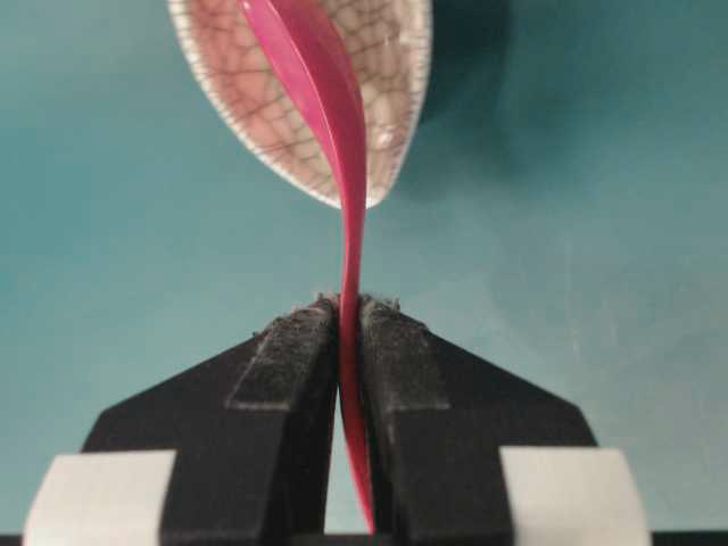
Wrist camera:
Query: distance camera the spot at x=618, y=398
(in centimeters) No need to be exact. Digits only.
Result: 22
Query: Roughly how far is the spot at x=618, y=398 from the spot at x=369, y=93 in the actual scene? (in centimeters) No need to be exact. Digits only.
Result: 11
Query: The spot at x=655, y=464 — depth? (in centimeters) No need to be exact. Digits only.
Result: 22
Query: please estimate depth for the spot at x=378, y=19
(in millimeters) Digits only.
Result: 177
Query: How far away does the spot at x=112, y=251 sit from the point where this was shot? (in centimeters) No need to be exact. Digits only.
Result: 25
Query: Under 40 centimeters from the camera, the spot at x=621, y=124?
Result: Yes.
